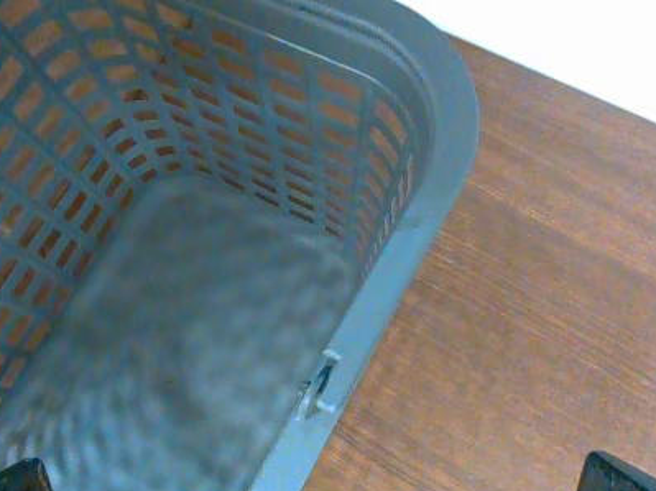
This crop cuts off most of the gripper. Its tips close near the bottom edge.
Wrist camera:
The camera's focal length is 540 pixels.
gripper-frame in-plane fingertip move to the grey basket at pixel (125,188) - Left 0.174 meters, then down 0.050 meters.
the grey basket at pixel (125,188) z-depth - 0.479 meters.
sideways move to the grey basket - Left 0.174 meters.
